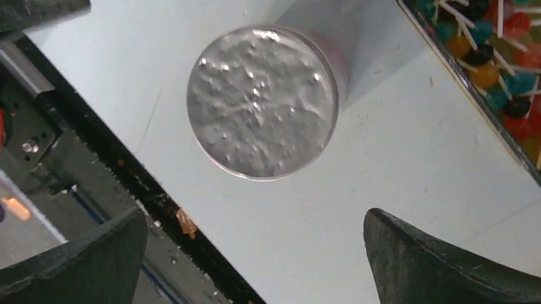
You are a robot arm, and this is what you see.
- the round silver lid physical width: 82 mm
